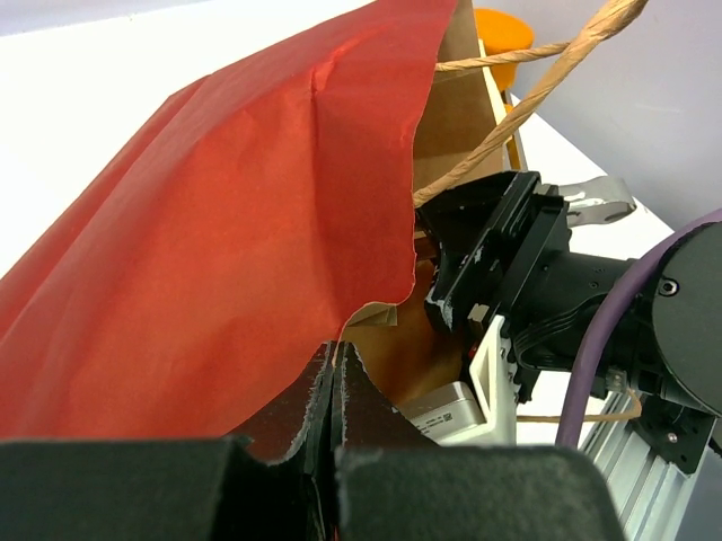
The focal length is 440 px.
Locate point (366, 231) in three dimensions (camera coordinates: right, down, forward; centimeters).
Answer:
(-0.1, -1.5, 15.6)

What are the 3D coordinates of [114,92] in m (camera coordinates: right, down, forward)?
(-0.270, -0.193, 0.463)

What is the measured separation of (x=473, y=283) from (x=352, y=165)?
0.265ft

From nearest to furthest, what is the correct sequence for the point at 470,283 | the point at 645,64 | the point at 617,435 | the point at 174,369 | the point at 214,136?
the point at 174,369, the point at 214,136, the point at 470,283, the point at 617,435, the point at 645,64

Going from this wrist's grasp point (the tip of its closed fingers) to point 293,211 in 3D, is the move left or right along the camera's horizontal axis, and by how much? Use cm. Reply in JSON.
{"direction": "left", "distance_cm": 2.0}

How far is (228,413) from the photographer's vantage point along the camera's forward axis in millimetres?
151

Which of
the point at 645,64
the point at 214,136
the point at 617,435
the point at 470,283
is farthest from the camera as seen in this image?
the point at 645,64

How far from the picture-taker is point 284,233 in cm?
16.5

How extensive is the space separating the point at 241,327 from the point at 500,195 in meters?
0.15

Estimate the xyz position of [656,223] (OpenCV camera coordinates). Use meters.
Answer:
(0.420, -0.073, 0.635)

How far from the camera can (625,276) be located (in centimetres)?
16.8

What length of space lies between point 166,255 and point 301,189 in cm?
5.5

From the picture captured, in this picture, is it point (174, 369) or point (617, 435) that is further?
point (617, 435)

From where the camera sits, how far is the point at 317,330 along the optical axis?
0.15m

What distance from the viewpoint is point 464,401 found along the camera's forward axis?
17.1 centimetres

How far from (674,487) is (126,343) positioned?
0.49 meters

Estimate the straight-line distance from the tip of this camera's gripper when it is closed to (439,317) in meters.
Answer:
0.06

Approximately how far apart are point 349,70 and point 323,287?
8.5 centimetres

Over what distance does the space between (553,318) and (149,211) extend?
6.75 inches

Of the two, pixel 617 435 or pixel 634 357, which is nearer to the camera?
pixel 634 357

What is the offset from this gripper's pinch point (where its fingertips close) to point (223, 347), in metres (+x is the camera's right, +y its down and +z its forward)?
(-0.042, 0.001, 0.006)

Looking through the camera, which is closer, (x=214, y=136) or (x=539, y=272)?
(x=214, y=136)

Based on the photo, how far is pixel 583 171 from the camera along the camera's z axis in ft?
2.13

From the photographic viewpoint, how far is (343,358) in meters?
0.12

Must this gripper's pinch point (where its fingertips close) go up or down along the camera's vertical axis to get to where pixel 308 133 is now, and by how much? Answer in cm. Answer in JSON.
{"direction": "up", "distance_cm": 7.8}

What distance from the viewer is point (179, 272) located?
15.9 centimetres

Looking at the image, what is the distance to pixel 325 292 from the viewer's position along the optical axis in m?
0.16
